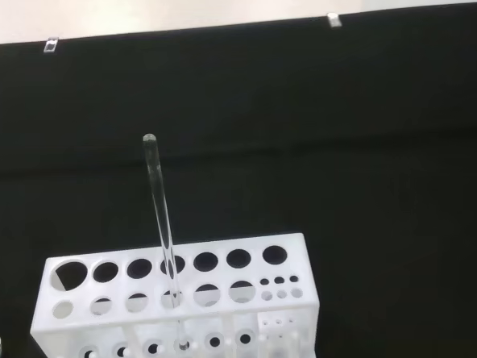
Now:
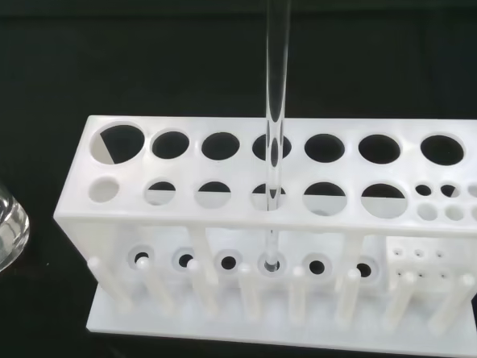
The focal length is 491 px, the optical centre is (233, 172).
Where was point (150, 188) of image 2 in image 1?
[94, 304]
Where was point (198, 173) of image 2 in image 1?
[126, 289]
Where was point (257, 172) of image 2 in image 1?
[164, 283]
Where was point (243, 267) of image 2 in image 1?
[160, 348]
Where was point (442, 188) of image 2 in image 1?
[275, 279]
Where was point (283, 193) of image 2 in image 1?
[181, 295]
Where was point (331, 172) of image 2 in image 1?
[210, 277]
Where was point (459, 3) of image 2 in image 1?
[300, 139]
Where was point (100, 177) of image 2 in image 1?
[59, 301]
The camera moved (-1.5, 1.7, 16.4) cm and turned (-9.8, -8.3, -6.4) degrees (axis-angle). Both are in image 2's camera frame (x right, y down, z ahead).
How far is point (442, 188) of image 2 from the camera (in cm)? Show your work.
Same point in image 1: (275, 279)
Lens distortion: small
Corrected for the turn = (275, 279) rotated by (9.8, 8.3, 6.4) degrees = (339, 203)
Parallax in x = 339 - 442 = -103 px
Pixels from centre = 339 - 233 = 106 px
Depth = (focal length * move right - pixels from centre * move ahead) / parallax = (491 * (-1.5) - 106 * 16.4) / (-103) = (-736.5 - 1738.4) / (-103) = -2474.9 / (-103) = 24.0 cm
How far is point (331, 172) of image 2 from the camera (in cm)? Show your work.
Same point in image 1: (210, 277)
Lens distortion: small
Corrected for the turn = (210, 277) rotated by (9.8, 8.3, 6.4) degrees = (274, 192)
Parallax in x = 274 - 331 = -57 px
Pixels from centre = 274 - 233 = 41 px
Depth = (focal length * move right - pixels from centre * move ahead) / parallax = (491 * (-1.5) - 41 * 16.4) / (-57) = (-736.5 - 672.4) / (-57) = -1408.9 / (-57) = 24.7 cm
